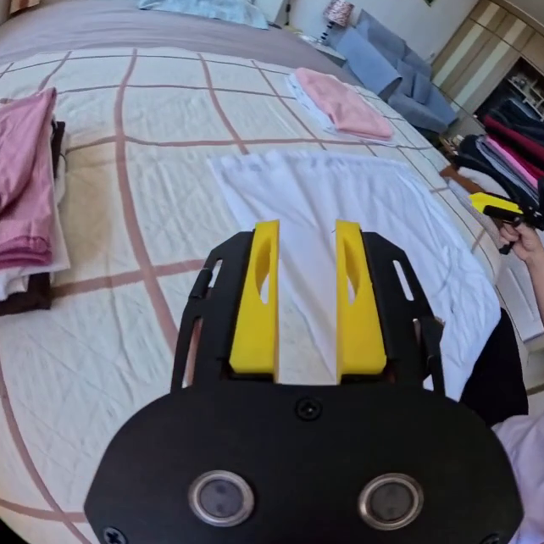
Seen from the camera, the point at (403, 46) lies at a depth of 1.870 m.
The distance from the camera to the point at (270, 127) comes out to 0.463 m.
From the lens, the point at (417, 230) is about 0.475 m away.
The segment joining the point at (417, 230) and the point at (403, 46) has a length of 3.475 m.
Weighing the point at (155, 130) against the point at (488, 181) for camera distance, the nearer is the point at (155, 130).
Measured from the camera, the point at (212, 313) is 0.083 m away.
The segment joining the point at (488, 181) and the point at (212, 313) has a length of 1.024 m.
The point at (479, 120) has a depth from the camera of 2.488 m.
